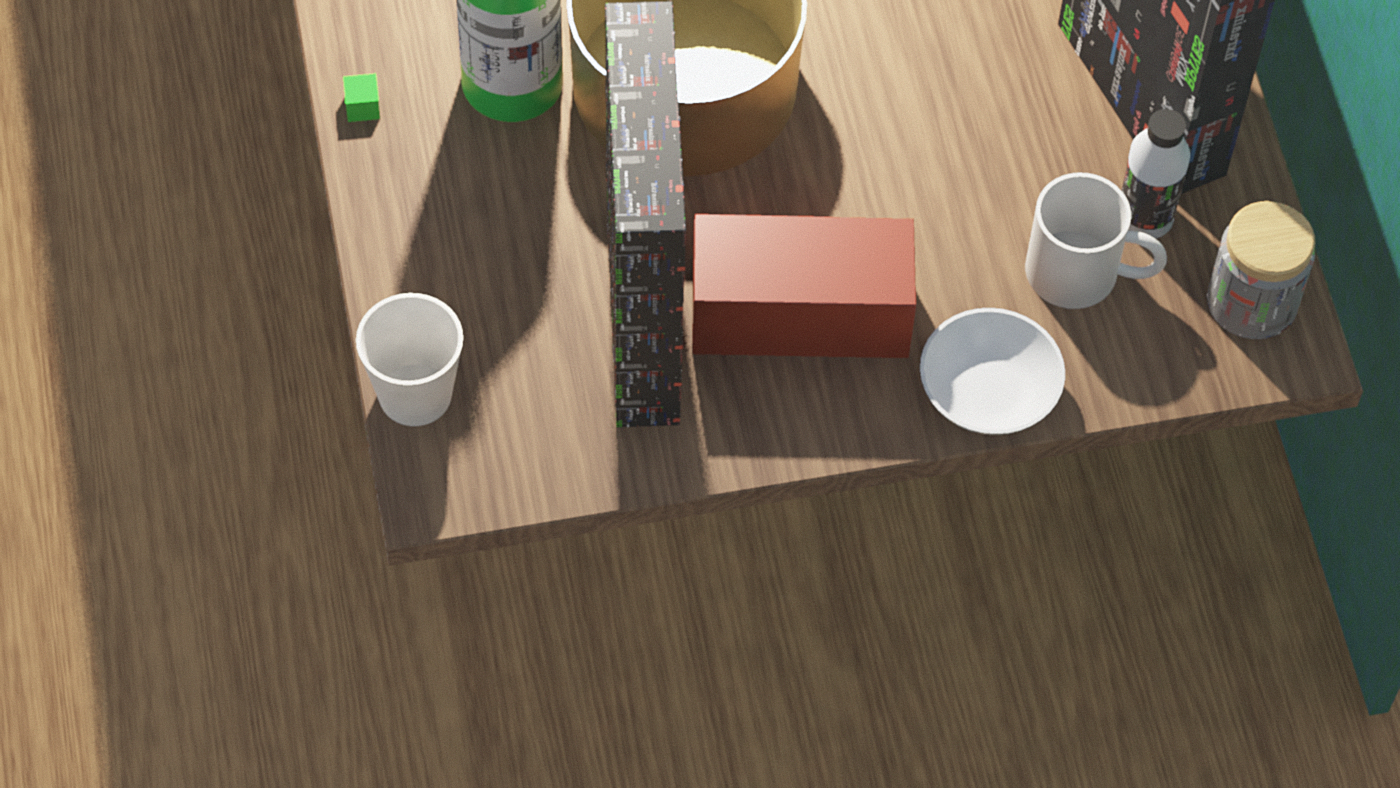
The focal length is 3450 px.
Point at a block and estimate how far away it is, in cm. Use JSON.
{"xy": [361, 97], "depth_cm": 293.6}
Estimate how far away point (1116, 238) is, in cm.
280.9
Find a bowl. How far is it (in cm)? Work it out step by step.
Pixel: (992, 371)
Edge pixels: (921, 364), (1063, 378)
Size in the image = √((1063 − 921)² + (378 − 364)²) = 143 px
Physical size ≈ 11.6 cm
Distance from the camera = focal length × physical size / size in the image = 3450 × 11.6 / 143 = 279.9 cm
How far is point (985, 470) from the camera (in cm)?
357.6
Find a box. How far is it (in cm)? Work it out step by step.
Pixel: (803, 286)
Edge pixels: (803, 355), (805, 217)
Size in the image = √((805 − 803)² + (355 − 217)²) = 138 px
Physical size ≈ 11.5 cm
Distance from the camera = focal length × physical size / size in the image = 3450 × 11.5 / 138 = 287.5 cm
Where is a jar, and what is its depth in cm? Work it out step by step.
Pixel: (1261, 270)
Edge pixels: (1239, 335), (1283, 204)
Size in the image = √((1283 − 1239)² + (335 − 204)²) = 138 px
Physical size ≈ 11.8 cm
Distance from the camera = focal length × physical size / size in the image = 3450 × 11.8 / 138 = 295.0 cm
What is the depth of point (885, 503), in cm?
355.5
